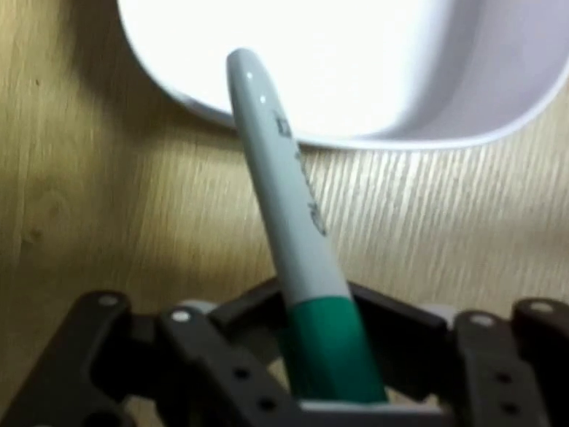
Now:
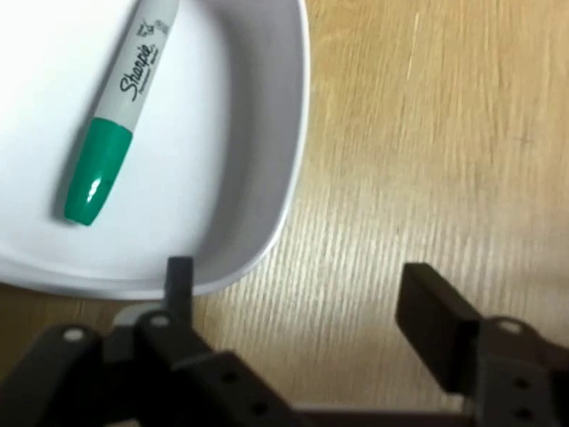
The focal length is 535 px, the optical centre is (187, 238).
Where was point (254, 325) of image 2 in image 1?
[480, 196]
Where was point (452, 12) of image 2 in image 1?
out of view
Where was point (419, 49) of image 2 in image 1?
out of view
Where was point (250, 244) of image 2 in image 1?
[516, 93]
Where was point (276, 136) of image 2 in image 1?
out of view
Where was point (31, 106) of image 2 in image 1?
out of view
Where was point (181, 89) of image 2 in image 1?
out of view
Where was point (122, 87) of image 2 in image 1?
out of view
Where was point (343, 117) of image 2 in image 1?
out of view
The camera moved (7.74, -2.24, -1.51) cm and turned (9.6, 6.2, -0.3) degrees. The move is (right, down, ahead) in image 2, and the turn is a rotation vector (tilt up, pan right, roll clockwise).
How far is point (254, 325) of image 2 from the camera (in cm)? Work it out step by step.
Same point in image 1: (480, 196)
Lens distortion: small
With the camera's turn undone = (480, 196) rotated by (-9.6, -6.2, 0.3) degrees = (409, 287)
Shift in x = 409 - 254 = 155 px
Pixels from centre = 409 - 187 = 222 px
Depth = (focal length * move right - pixels from centre * move ahead) / shift = (535 * 7.74 - 222 * (-1.51)) / 155 = (4140.9 - (-335.22)) / 155 = 4476.12 / 155 = 28.9 cm
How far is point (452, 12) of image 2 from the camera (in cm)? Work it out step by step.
Same point in image 1: out of view, so can't triangulate
Depth: about 33.0 cm
